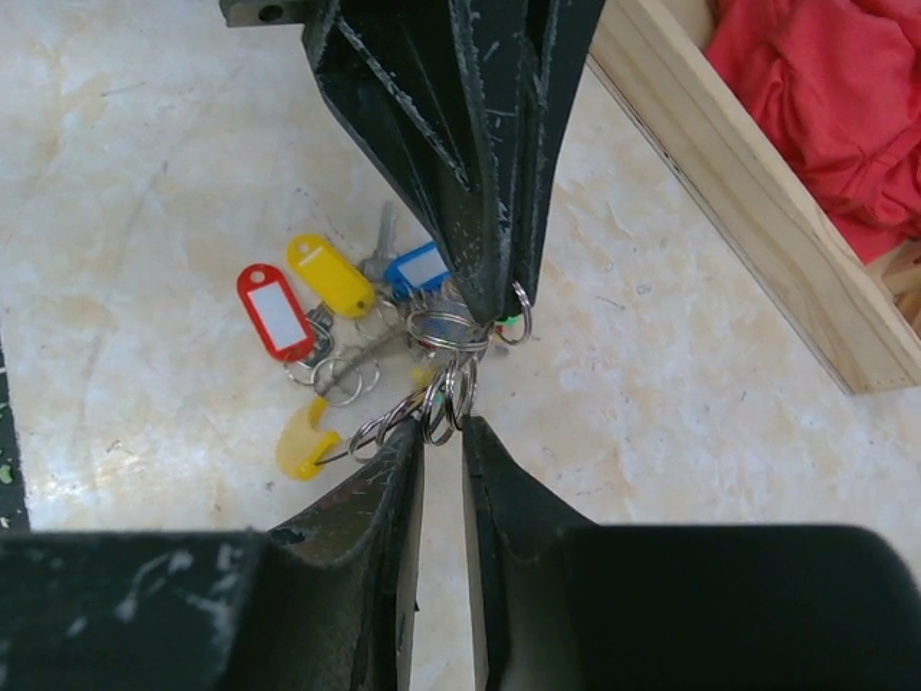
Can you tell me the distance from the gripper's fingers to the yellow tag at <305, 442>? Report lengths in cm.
The gap is 12.1cm.
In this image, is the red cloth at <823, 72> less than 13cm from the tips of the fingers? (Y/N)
N
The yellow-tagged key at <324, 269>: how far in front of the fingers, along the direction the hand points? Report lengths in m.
Roughly 0.119m.
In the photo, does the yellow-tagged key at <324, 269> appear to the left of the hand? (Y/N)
Y
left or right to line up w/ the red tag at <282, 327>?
My answer: left.
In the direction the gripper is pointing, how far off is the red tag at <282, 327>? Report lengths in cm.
Roughly 9.2cm ahead of the tips.
